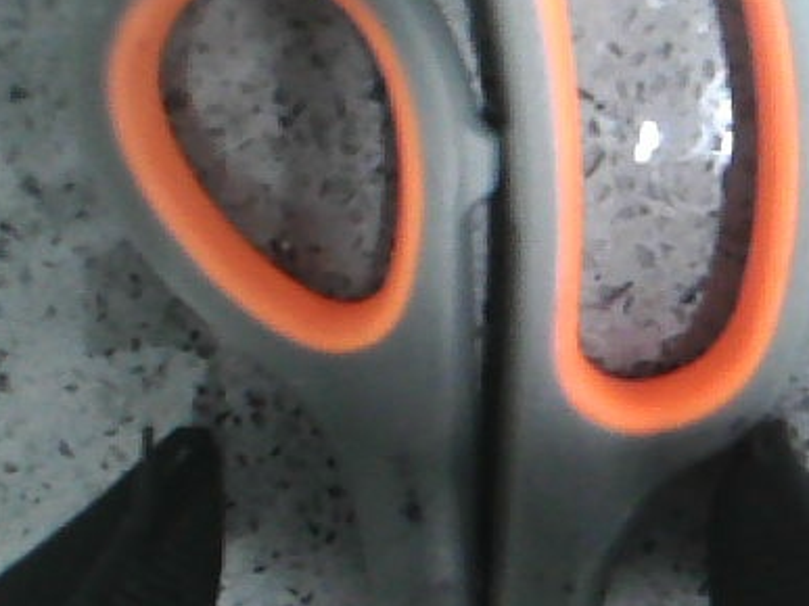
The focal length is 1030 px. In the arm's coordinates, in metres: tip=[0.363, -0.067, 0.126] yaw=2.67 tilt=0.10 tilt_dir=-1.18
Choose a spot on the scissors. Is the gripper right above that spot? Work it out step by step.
Scissors: at (498, 483)
Spot straight below the gripper: (475, 496)
Gap right in the image ≈ 0.002 m
Gap up in the image ≈ 0.001 m
Image right, in the arm's axes = (cos(yaw), sin(yaw)) = (cos(2.67), sin(2.67)) = (-0.891, 0.454)
Image up, in the arm's axes = (-sin(yaw), cos(yaw)) = (-0.454, -0.891)
Move = gap right × image right + gap up × image up = 0.002 × (-0.891, 0.454) + 0.001 × (-0.454, -0.891) = (-0.002, 0.000) m
New position = tip + move = (0.363, -0.067) + (-0.002, 0.000) = (0.361, -0.067) m
Length of the move = √((-0.002)² + 0.000²) = 0.002 m
Lined up (within 0.02 m)? 0.002 < 0.02, so yes
